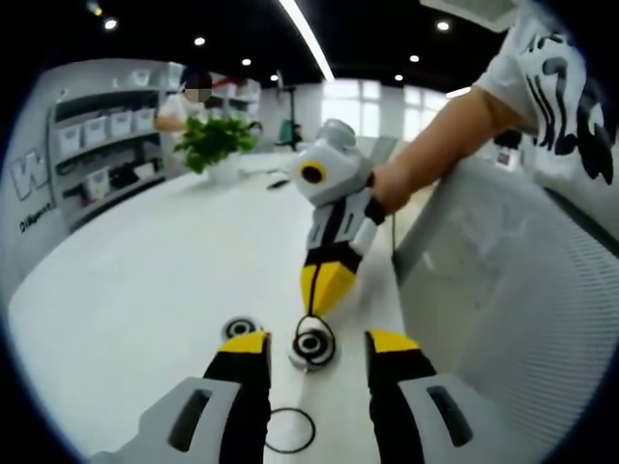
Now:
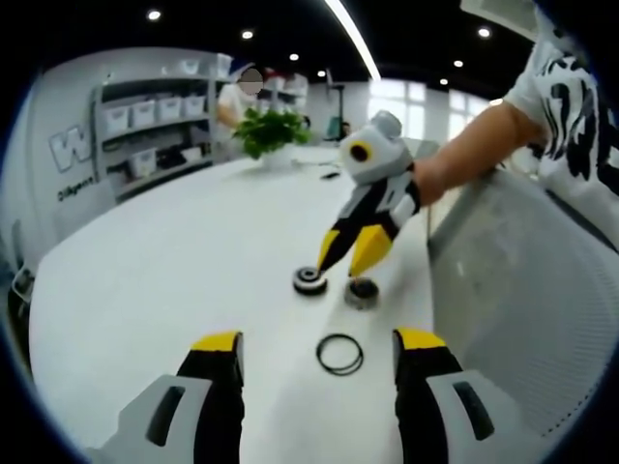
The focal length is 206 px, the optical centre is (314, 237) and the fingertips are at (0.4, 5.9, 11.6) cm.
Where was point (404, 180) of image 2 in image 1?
[364, 198]
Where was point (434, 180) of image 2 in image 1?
[397, 189]
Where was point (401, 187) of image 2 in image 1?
[361, 207]
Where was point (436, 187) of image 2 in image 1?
[400, 196]
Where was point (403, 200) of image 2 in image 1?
[364, 225]
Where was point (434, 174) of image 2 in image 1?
[397, 183]
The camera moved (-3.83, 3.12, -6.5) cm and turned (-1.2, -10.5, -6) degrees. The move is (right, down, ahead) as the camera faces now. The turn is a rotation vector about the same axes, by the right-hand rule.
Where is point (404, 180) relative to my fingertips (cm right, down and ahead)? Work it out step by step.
Match in image 1: (364, 198)
Lens distortion: too large to triangulate
Estimated depth ≈ 20.3 cm
Right of the camera ≈ 9.8 cm
Down from the camera ≈ -6.3 cm
From the fingertips = (right, down, depth) - fingertips = (9.8, -6.3, 20.3) - (0.4, 5.9, 11.6) = (9.4, -12.2, 8.7) cm
Would the fingertips close on that exact spot? no
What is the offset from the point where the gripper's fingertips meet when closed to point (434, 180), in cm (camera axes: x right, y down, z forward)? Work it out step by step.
Match in image 1: (397, 189)
Lens distortion: too large to triangulate
Estimated depth ≈ 23.4 cm
Right of the camera ≈ 16.0 cm
Down from the camera ≈ -7.7 cm
From the fingertips = (right, down, depth) - fingertips = (16.0, -7.7, 23.4) - (0.4, 5.9, 11.6) = (15.6, -13.6, 11.8) cm
Would the fingertips close on that exact spot? no
